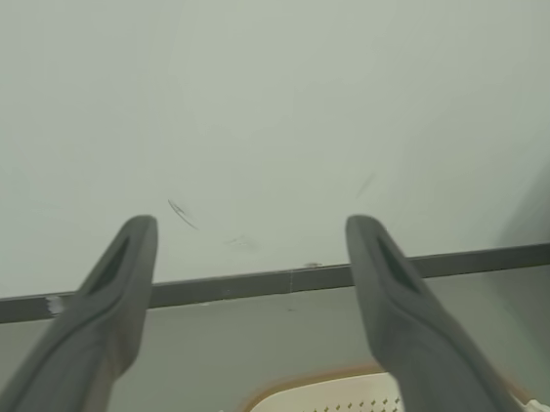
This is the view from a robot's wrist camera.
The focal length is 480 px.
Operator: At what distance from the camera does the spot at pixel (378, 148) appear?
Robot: 0.633 meters
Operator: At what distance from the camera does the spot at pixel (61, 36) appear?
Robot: 0.486 meters
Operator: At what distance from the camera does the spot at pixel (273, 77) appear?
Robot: 0.550 meters
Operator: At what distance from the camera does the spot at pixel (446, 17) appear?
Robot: 0.530 meters
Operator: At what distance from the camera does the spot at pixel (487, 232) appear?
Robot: 0.760 meters
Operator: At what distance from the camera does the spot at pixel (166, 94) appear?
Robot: 0.544 meters
